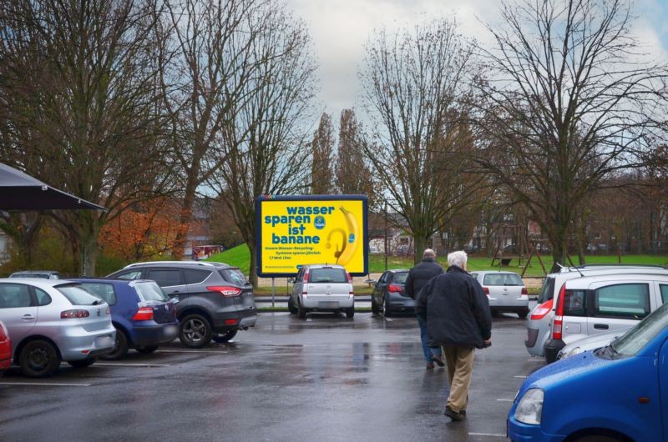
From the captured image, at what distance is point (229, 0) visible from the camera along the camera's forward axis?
3822cm

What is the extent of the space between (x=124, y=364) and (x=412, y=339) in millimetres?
6747

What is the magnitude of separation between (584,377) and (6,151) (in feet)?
68.3

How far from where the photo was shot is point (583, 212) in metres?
39.8

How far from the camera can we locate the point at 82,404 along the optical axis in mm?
10055

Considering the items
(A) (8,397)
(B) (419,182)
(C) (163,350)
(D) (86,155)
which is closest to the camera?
(A) (8,397)

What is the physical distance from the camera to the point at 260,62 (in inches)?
1441

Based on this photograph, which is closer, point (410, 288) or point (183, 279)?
point (410, 288)

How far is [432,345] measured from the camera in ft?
30.6

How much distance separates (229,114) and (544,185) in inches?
640

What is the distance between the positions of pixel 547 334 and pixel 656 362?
627cm

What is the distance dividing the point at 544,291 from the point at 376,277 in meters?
43.0

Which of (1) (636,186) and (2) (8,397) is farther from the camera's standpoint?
(1) (636,186)

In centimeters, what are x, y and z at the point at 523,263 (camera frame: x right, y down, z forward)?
(1572, 356, 6869)

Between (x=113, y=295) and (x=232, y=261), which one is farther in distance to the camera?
(x=232, y=261)

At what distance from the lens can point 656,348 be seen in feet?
18.6

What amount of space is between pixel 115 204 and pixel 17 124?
5785 mm

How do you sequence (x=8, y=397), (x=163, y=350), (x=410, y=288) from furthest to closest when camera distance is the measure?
(x=163, y=350) → (x=410, y=288) → (x=8, y=397)

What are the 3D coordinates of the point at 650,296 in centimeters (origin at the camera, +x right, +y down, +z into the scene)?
(399, 95, 1044)

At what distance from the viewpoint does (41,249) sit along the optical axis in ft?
115

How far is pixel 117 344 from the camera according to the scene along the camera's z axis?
14938 mm

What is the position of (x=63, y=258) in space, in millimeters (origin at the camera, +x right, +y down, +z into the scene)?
(-11372, 1564, 34938)

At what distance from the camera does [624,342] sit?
6391 millimetres
